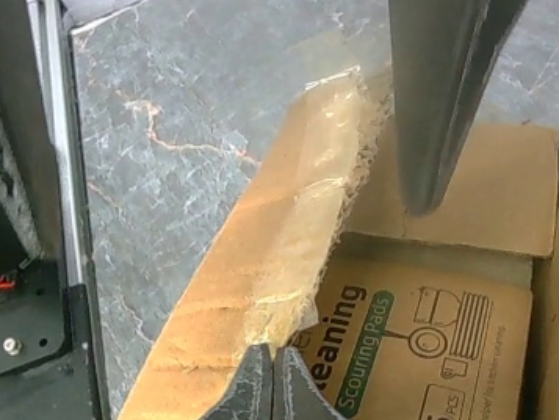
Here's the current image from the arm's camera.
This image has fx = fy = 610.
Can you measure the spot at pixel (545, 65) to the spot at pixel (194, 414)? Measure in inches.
About 14.5in.
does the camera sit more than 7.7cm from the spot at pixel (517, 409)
Yes.
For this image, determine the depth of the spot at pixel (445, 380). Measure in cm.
About 18.7cm.
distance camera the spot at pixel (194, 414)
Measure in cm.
About 15.2cm.
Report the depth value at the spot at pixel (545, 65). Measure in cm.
About 42.3cm.
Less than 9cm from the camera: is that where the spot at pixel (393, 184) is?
No.
